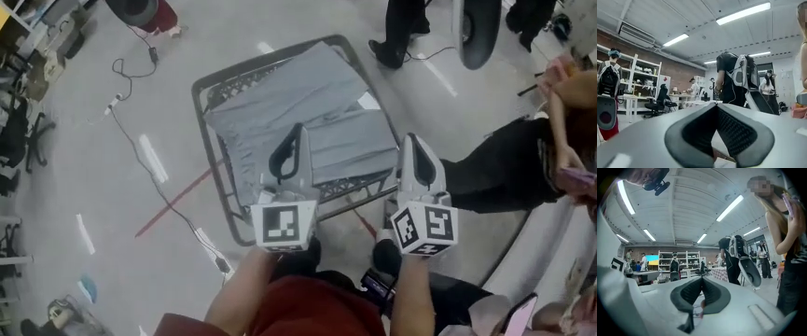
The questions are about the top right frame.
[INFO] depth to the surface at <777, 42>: 252.2 cm
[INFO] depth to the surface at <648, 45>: 309.8 cm
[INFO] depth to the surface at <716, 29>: 241.4 cm
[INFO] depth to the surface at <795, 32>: 179.1 cm
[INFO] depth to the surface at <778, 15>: 137.8 cm
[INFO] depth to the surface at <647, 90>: 331.8 cm
